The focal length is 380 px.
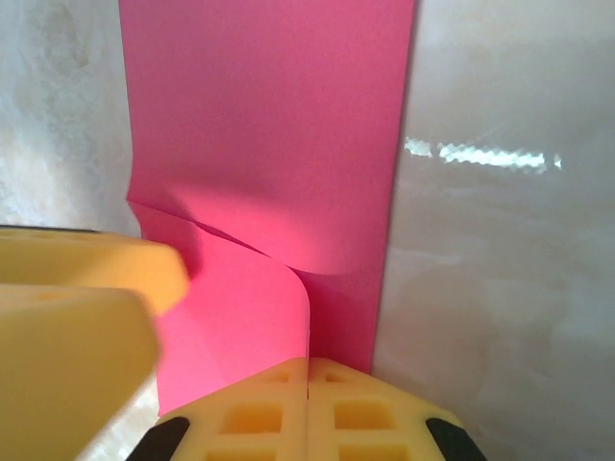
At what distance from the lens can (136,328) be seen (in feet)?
0.215

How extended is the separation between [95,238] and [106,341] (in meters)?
0.046

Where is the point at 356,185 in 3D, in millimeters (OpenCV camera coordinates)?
(10, -10, 77)

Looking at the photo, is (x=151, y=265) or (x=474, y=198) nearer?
(x=474, y=198)

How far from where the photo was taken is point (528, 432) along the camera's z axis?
67 mm

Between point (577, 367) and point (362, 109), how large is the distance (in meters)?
0.057

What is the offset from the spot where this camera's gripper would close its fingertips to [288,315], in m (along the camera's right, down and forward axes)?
(-0.005, -0.015, 0.002)

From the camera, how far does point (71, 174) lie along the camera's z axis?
16.1cm

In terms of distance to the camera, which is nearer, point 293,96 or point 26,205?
point 293,96

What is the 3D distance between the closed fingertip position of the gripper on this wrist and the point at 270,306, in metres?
0.020

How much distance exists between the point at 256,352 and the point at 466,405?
0.056 m

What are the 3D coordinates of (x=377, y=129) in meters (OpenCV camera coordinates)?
(0.013, -0.020, 0.071)

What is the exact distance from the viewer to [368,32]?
0.222ft

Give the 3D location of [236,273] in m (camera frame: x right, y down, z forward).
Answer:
(-0.019, 0.011, 0.104)

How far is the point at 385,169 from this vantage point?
72mm

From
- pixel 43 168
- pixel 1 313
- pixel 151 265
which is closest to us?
pixel 1 313

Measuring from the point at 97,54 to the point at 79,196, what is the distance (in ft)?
0.206

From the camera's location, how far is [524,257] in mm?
61

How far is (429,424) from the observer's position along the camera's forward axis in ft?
0.199

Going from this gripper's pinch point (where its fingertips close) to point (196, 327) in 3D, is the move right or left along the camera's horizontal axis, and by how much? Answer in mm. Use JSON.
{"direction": "left", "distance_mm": 36}

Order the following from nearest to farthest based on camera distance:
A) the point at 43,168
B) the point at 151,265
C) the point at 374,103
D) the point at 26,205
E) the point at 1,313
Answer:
1. the point at 1,313
2. the point at 374,103
3. the point at 151,265
4. the point at 43,168
5. the point at 26,205

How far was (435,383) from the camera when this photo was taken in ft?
0.251

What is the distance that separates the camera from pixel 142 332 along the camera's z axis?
0.066 meters

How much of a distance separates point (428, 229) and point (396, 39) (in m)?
0.034

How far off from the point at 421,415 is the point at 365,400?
1.1 centimetres

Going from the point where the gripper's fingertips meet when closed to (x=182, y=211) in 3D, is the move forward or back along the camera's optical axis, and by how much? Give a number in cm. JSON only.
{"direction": "forward", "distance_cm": 2.0}

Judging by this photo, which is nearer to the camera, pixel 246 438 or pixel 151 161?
pixel 246 438
